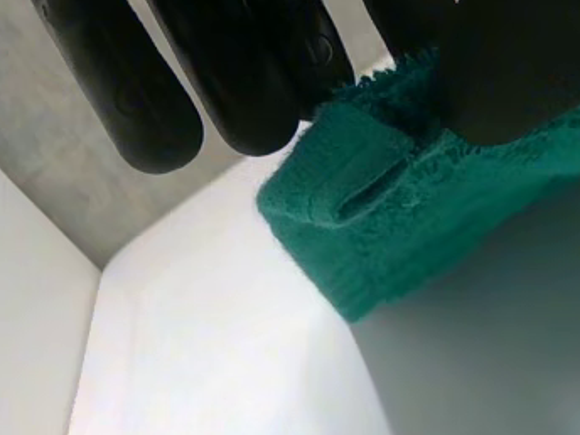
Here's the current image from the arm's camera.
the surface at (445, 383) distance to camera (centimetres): 34.6
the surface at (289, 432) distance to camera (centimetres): 39.6
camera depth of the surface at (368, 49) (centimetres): 80.4
